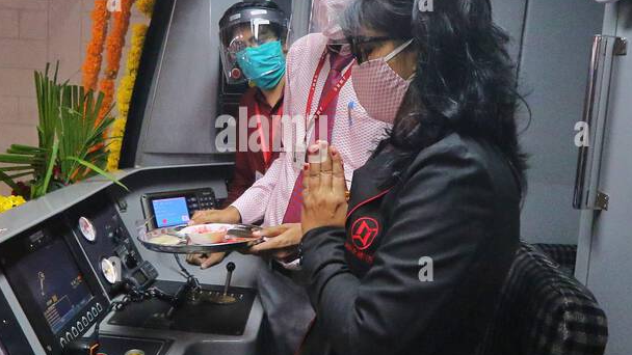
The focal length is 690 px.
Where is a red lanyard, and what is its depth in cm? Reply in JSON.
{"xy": [326, 91], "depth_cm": 164.4}
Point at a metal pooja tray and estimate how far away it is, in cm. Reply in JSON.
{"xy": [194, 239], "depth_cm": 137.6}
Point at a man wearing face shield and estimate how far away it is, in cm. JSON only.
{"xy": [307, 126], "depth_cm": 170.4}
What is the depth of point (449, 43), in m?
0.970
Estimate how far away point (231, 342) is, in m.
1.377
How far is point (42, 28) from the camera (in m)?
1.932
